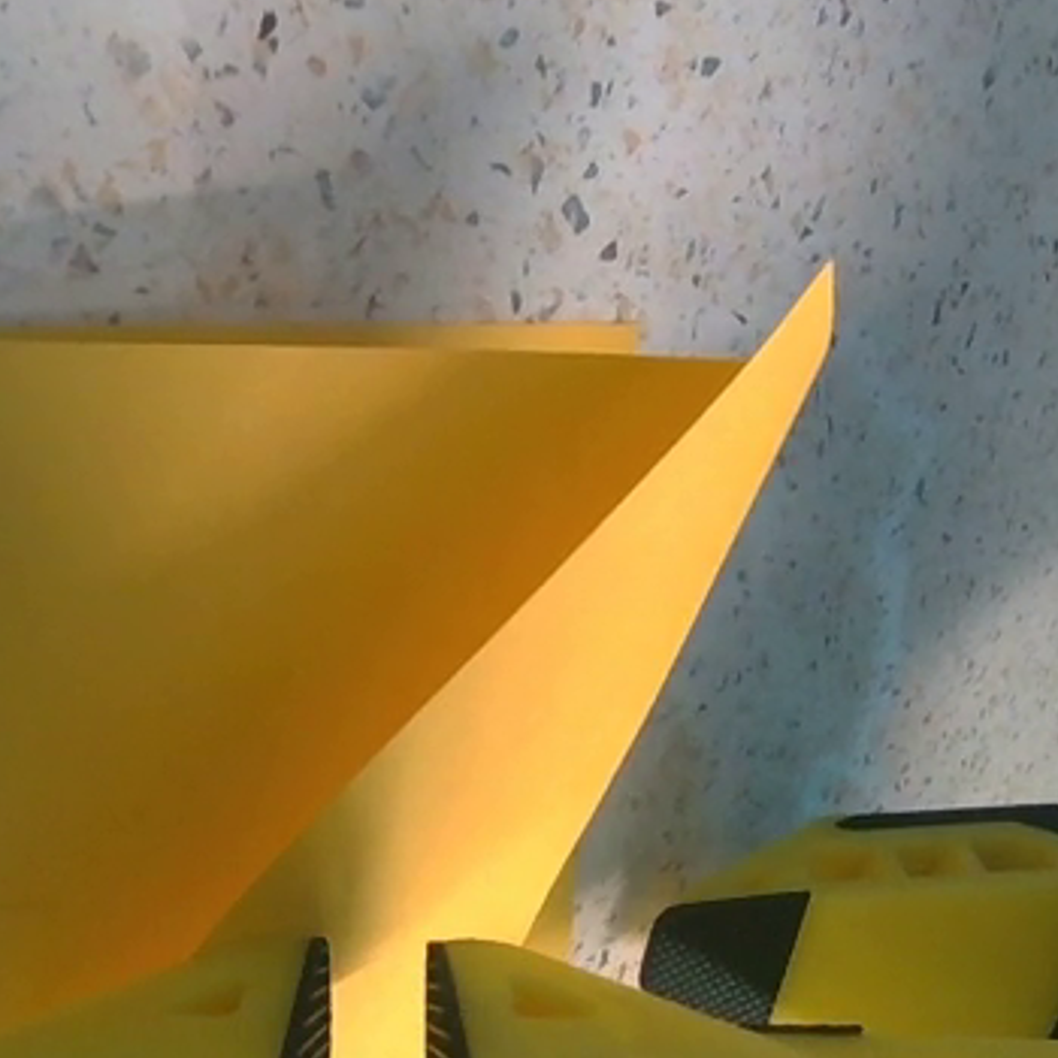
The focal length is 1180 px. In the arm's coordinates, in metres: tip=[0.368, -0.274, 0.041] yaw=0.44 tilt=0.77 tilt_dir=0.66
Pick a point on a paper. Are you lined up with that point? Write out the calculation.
Paper: at (264, 636)
Going straight down, the gripper lands at: (351, 973)
Gap right in the image ≈ 0.008 m (measured parallel to the ground, though from here the point appears left of the landing spot)
Gap up in the image ≈ 0.022 m
Image right, in the arm's axes = (cos(yaw), sin(yaw)) = (cos(0.44), sin(0.44)) = (0.905, 0.426)
Image up, in the arm's axes = (-sin(yaw), cos(yaw)) = (-0.426, 0.905)
Move = gap right × image right + gap up × image up = 0.008 × (0.905, 0.426) + 0.022 × (-0.426, 0.905) = (-0.002, 0.023) m
Goal = tip + move = (0.368, -0.274) + (-0.002, 0.023) = (0.366, -0.251) m
Distance to move = √((-0.002)² + 0.023²) = 0.023 m
Lined up (within 0.02 m)? 0.023 ≥ 0.02, so no
